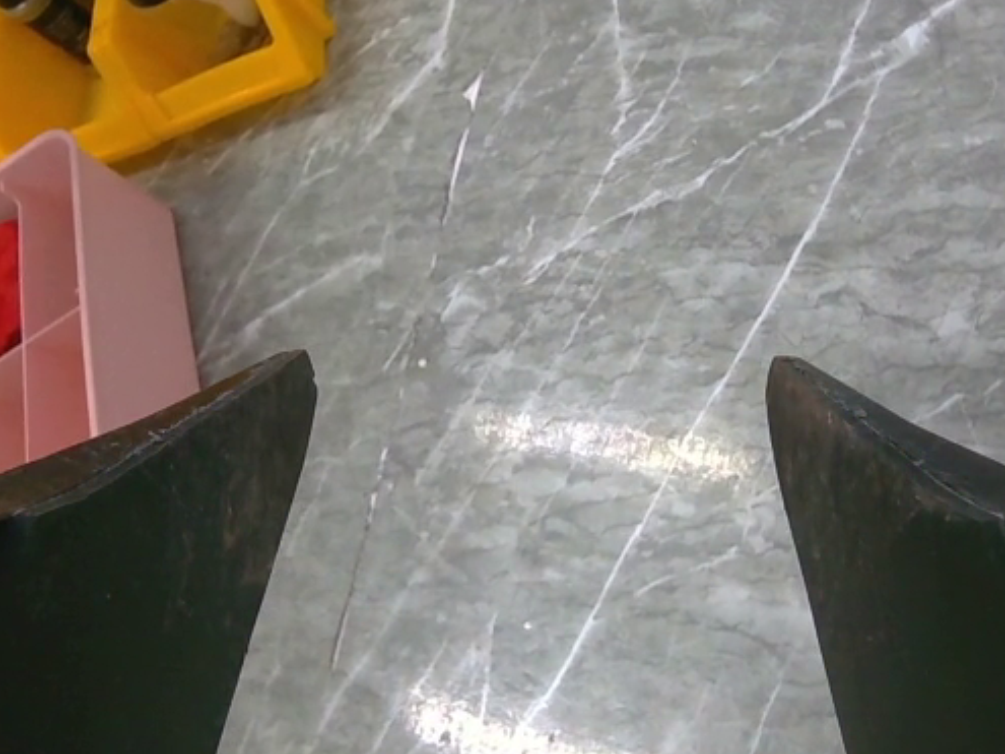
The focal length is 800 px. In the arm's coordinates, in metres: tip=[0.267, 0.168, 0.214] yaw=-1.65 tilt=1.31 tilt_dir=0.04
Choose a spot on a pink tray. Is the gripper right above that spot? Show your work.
Pink tray: at (104, 356)
Going straight down, the gripper lands at: (758, 511)
Error right in the picture ≈ -0.293 m
Error up in the picture ≈ 0.075 m
Picture right, in the arm's axes = (cos(yaw), sin(yaw)) = (cos(-1.65), sin(-1.65)) = (-0.079, -0.997)
Picture up, in the arm's axes = (-sin(yaw), cos(yaw)) = (0.997, -0.079)
Move = error right * picture right + error up * picture up = -0.293 * (-0.079, -0.997) + 0.075 * (0.997, -0.079) = (0.098, 0.286) m
Target = tip + move = (0.267, 0.168) + (0.098, 0.286) = (0.365, 0.454) m
Length of the move = sqrt(0.098^2 + 0.286^2) = 0.302 m
Lined up (within 0.02 m)? 0.302 >= 0.02, so no
